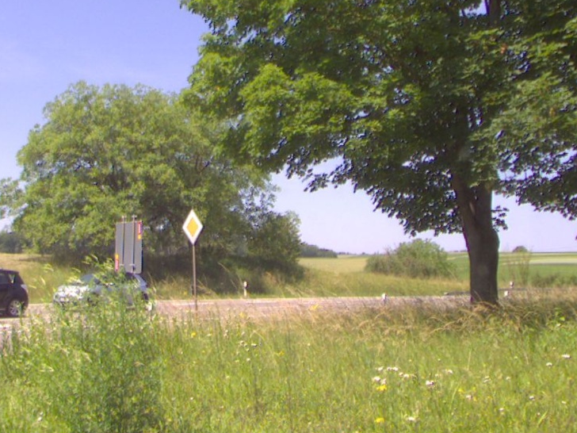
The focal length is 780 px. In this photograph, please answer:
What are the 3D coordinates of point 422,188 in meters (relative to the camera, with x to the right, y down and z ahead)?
(2.77, -0.55, 17.28)

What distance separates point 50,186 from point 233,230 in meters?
15.1

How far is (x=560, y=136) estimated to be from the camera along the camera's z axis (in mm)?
11801

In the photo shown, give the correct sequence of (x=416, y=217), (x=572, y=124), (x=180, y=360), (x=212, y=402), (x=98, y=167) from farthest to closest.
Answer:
(x=98, y=167)
(x=416, y=217)
(x=572, y=124)
(x=180, y=360)
(x=212, y=402)

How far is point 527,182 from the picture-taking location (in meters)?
13.0

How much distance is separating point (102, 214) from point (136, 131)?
680cm

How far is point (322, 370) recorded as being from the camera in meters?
8.37

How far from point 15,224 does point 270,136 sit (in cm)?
3931

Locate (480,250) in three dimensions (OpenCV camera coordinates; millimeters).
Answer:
(3780, 672, 16348)

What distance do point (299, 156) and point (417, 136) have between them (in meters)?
3.67

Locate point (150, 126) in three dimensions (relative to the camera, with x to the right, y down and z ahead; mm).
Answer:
(-8991, -5642, 50351)

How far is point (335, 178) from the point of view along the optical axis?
46.6 feet

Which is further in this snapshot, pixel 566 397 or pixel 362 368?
pixel 362 368

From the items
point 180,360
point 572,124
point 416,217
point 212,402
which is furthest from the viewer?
point 416,217

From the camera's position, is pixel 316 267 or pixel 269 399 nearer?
pixel 269 399

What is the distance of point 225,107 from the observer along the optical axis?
16020 mm

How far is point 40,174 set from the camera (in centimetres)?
4944

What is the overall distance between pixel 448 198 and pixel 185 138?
116ft

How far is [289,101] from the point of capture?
44.4 ft

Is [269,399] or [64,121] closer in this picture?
[269,399]

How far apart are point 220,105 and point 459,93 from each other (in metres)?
5.10

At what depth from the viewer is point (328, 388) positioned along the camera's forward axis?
7389 millimetres

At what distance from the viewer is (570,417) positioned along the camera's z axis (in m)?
6.10
